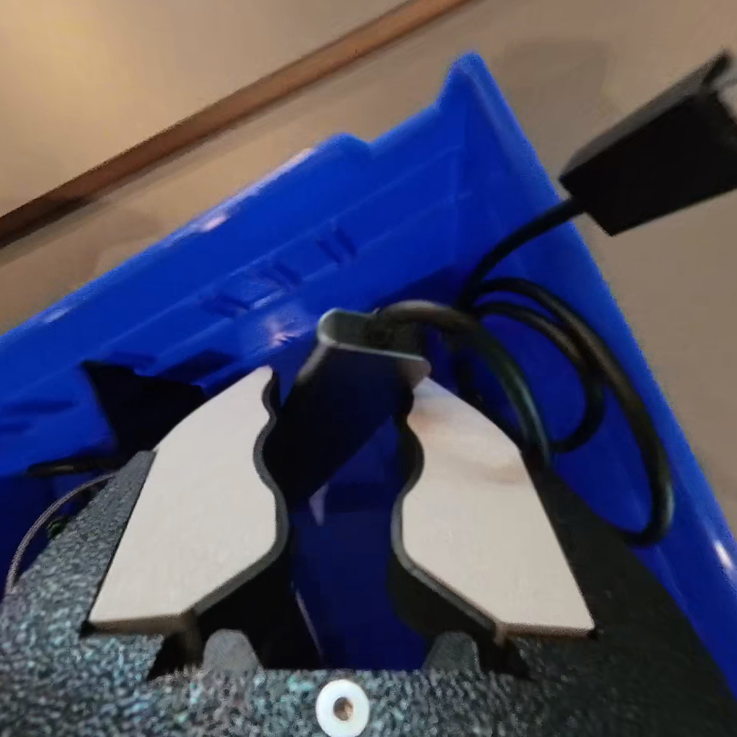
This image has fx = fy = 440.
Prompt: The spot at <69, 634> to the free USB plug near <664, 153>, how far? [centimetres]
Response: About 10.1 centimetres.

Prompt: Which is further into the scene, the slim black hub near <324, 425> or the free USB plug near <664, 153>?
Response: The slim black hub.

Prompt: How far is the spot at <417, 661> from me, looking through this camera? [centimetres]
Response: About 19.6 centimetres.

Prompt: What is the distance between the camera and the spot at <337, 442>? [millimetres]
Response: About 123 millimetres.

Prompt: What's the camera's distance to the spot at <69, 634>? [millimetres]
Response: About 54 millimetres.

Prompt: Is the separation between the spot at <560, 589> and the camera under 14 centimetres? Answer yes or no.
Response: Yes.

